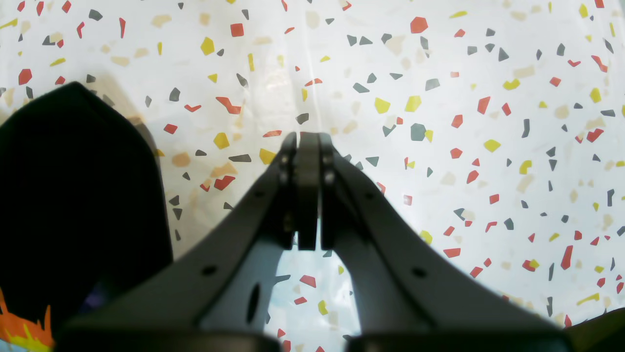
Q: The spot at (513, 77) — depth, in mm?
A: Roughly 209 millimeters.
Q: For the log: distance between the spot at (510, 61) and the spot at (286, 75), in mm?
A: 176 millimeters or so.
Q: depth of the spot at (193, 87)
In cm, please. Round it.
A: About 20 centimeters from the camera.
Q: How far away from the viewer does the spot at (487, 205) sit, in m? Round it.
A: Around 0.22 meters.
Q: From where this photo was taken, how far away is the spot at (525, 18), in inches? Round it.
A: Roughly 8 inches from the viewpoint.
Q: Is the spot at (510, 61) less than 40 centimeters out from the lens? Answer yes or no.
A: Yes.
